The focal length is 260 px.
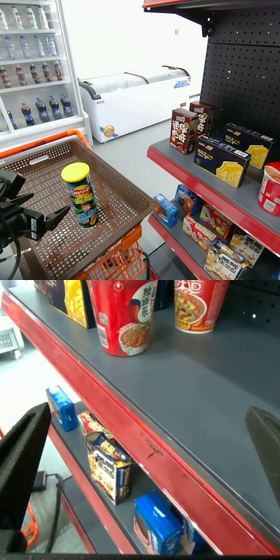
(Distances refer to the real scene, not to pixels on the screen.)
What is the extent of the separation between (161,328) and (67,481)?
88.3 centimetres

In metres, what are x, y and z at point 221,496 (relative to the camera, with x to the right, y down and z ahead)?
(0.071, 0.067, 0.226)

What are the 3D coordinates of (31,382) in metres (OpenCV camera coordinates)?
(-0.758, -0.263, 1.762)

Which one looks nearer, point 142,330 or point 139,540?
point 142,330

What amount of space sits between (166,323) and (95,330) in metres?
0.130

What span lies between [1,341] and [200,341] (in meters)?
1.913

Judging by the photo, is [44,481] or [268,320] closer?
[268,320]

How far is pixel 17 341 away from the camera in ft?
6.305

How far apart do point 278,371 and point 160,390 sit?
178mm

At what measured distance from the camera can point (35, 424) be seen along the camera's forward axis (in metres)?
0.103

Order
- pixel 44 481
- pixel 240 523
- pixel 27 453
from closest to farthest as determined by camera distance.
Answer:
1. pixel 27 453
2. pixel 240 523
3. pixel 44 481

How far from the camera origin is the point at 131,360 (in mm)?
374

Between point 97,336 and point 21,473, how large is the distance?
37.6 cm

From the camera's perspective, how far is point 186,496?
0.249 meters

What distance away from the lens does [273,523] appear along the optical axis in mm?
207

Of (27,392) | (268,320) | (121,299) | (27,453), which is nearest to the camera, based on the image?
(27,453)

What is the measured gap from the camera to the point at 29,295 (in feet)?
1.893

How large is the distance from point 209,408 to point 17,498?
0.829ft

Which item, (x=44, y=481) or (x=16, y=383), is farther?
(x=16, y=383)

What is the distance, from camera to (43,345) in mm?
458

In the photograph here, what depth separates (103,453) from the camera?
0.591 metres

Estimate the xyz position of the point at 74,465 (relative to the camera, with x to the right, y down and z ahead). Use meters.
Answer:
(-0.197, 0.137, 0.759)

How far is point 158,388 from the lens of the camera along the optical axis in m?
0.328
